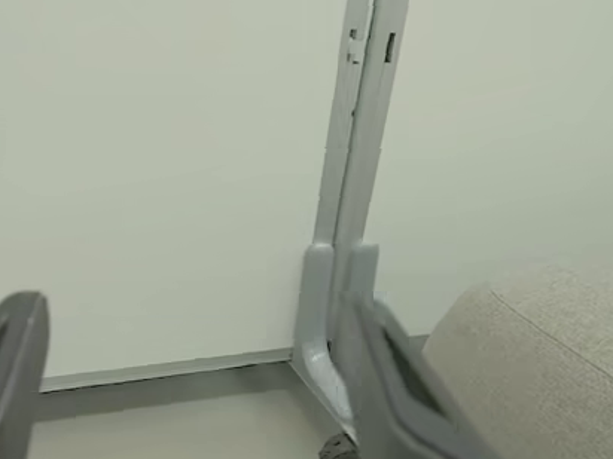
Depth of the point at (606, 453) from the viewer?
20.4 in
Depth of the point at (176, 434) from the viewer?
35.9 in
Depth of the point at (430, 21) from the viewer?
36.0 in
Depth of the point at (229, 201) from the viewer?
34.8 in
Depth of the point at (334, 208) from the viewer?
37.7 in
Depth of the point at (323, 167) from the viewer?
36.5 in
